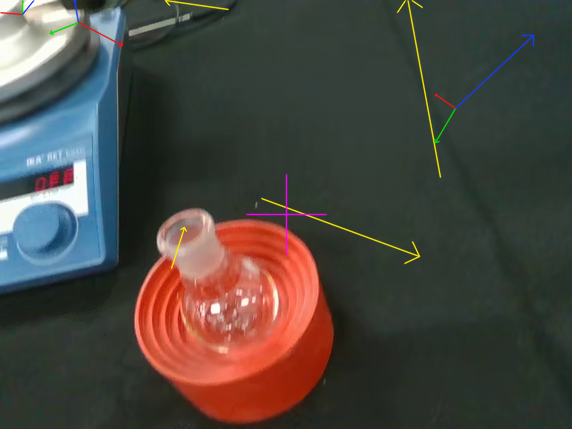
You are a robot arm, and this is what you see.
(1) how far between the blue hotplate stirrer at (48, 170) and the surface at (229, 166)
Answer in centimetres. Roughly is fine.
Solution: 12 cm.
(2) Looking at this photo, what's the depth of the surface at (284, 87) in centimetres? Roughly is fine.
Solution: 46 cm.
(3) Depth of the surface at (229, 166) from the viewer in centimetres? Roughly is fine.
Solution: 41 cm.
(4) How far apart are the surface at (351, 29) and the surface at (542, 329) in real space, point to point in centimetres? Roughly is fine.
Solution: 32 cm.
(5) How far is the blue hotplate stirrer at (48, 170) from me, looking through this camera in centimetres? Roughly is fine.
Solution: 37 cm.
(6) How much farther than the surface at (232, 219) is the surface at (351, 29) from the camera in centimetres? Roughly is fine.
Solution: 12 cm.
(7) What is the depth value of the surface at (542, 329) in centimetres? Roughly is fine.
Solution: 28 cm.
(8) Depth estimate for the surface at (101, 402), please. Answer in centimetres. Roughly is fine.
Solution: 30 cm.
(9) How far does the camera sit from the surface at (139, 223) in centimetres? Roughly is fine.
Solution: 39 cm.
